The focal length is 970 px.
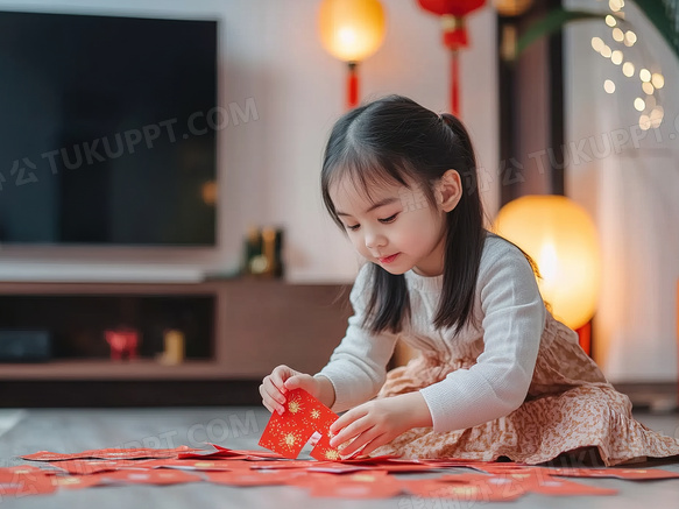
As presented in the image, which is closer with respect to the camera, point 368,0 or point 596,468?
point 596,468

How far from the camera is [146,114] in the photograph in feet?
10.3

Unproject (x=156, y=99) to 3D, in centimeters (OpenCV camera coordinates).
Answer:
(-59, -50, 314)

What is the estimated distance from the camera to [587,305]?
2877 mm

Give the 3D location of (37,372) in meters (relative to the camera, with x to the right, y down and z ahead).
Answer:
(-0.89, 0.35, 2.84)

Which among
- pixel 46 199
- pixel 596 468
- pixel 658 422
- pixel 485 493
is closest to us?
pixel 485 493

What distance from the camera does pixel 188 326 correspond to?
3.21m

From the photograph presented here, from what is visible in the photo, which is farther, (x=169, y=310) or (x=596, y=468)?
(x=169, y=310)

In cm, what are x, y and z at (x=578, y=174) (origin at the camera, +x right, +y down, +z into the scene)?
(79, -26, 322)

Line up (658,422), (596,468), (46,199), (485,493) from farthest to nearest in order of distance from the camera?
(46,199) > (658,422) > (596,468) > (485,493)

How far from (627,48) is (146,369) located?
1.84m

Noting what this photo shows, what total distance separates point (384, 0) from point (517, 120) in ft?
2.06

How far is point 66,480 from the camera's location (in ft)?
3.58

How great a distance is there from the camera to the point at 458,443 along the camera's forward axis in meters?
1.45

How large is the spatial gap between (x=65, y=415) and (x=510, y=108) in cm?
188

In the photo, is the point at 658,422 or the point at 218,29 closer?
the point at 658,422

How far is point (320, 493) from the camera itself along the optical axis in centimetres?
102

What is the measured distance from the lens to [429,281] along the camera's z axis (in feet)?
4.66

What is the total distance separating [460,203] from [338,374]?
1.02 feet

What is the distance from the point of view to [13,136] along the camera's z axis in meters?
3.06

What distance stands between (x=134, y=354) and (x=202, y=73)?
0.94 m

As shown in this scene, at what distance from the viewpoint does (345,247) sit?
11.0 feet

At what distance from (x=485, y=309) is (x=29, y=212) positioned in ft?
6.90
